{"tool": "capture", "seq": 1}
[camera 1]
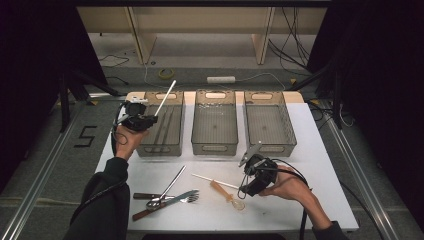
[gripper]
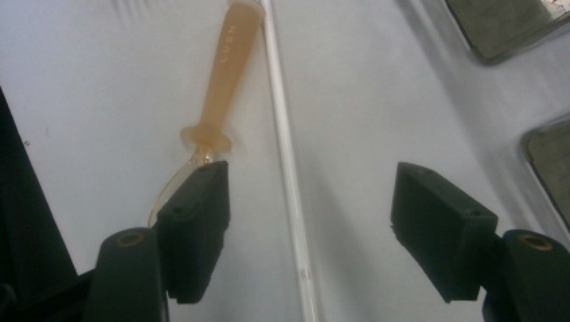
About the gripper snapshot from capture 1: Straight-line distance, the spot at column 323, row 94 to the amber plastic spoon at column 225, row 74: 5.3 cm.
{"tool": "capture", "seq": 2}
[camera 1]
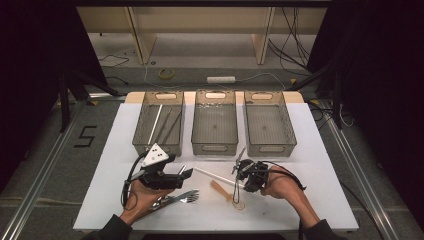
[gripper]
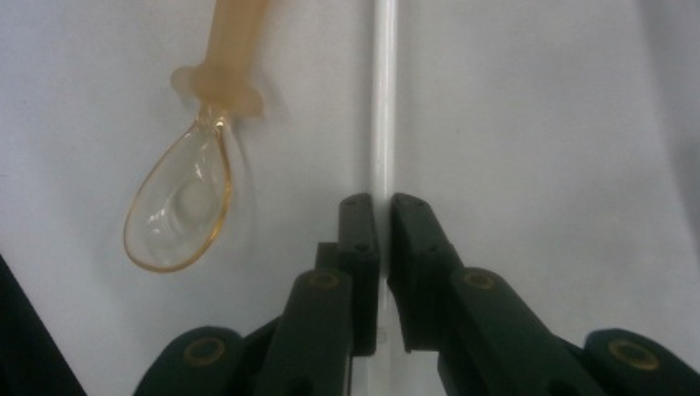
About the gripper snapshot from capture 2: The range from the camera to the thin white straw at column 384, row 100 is 11.3 cm.
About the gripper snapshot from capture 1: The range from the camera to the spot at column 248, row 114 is 15.9 cm.
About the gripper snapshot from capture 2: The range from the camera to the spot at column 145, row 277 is 12.1 cm.
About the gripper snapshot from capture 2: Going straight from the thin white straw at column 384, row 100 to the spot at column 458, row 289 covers 6.8 cm.
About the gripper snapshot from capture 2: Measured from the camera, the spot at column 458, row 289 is 6.4 cm away.
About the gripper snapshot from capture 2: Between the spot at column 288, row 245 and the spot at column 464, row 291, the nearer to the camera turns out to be the spot at column 464, row 291.
